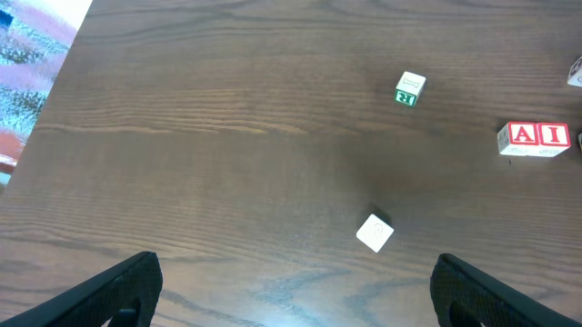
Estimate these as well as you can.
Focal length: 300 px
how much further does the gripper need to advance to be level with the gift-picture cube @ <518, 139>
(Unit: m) 0.244 m along the approach axis.
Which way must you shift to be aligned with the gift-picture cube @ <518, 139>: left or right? I'm going with right.
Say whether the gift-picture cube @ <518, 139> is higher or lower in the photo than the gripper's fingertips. The gift-picture cube @ <518, 139> is higher in the photo.
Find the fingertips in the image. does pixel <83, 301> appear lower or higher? Pixel <83, 301> is lower in the image.
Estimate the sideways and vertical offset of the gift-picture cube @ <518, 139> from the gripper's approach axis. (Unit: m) You'd move 0.259 m to the right and 0.051 m down.
